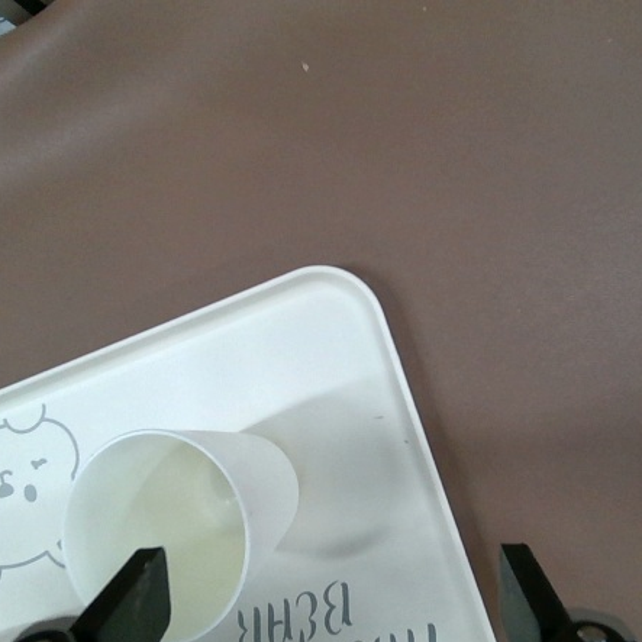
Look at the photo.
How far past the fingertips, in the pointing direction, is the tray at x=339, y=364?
0.114 m

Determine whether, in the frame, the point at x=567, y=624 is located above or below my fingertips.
below

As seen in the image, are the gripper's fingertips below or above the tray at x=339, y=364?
below

